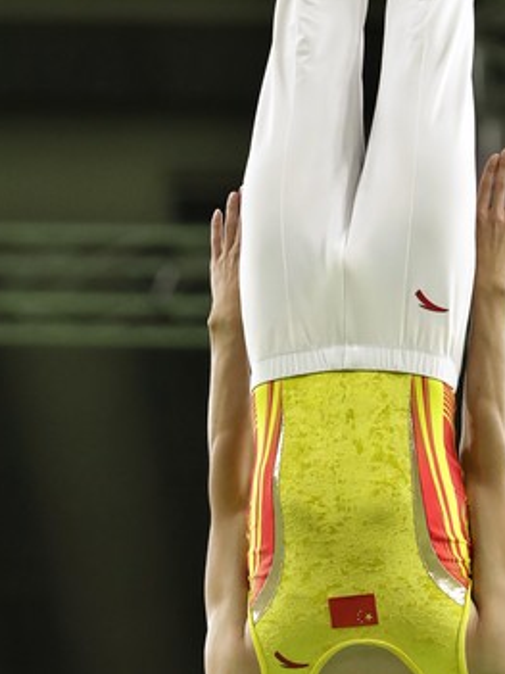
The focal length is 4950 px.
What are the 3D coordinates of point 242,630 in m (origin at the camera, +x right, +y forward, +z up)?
(-0.02, 9.18, -0.55)

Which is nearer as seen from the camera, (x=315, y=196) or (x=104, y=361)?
(x=315, y=196)

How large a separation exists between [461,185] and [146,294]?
1081 centimetres

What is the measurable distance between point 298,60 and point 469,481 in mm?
857

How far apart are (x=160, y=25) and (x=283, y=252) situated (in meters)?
11.2

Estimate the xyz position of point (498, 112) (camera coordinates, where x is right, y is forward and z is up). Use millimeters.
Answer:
(897, 18077, 820)

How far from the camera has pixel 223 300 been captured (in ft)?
31.3

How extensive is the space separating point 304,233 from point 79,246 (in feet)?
35.4

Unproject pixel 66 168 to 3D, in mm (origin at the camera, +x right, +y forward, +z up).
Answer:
(-719, 19109, 653)

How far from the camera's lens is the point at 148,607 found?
20568 mm

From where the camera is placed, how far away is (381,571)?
892 cm

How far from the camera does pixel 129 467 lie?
20.5m

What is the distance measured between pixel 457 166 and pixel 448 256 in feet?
0.69

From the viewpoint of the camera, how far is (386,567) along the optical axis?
8.92 m

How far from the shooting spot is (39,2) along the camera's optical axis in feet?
60.4

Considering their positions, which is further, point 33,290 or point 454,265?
point 33,290

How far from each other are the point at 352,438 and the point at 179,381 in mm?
12100

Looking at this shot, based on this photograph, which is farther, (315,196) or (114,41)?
(114,41)

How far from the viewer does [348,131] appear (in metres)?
9.33

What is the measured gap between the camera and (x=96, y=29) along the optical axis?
20.3m

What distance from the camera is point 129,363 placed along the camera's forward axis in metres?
20.4
